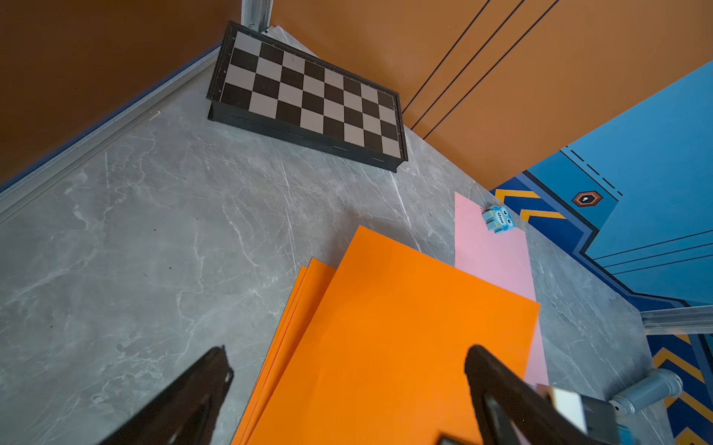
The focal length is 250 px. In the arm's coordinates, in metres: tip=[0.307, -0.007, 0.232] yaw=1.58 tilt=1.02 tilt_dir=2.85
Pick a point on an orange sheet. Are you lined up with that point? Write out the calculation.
Orange sheet: pixel (372, 383)
Where the gripper would land if it went straight down: (260, 358)
Offset right in the picture ≈ 0.107 m
Offset up in the picture ≈ -0.022 m
Picture right, in the arm's axes = (cos(yaw), sin(yaw)) = (cos(1.58), sin(1.58)) = (-0.009, 1.000)
Picture up, in the arm's axes = (-sin(yaw), cos(yaw)) = (-1.000, -0.009)
Move = offset right × picture right + offset up × picture up = 0.107 × (-0.009, 1.000) + (-0.022) × (-1.000, -0.009) = (0.021, 0.107) m
Target = tip + move = (0.307, -0.007) + (0.021, 0.107) = (0.328, 0.100) m
Distance to move = √(0.021² + 0.107²) = 0.109 m
Lined up (within 0.02 m)? 0.109 ≥ 0.02, so no
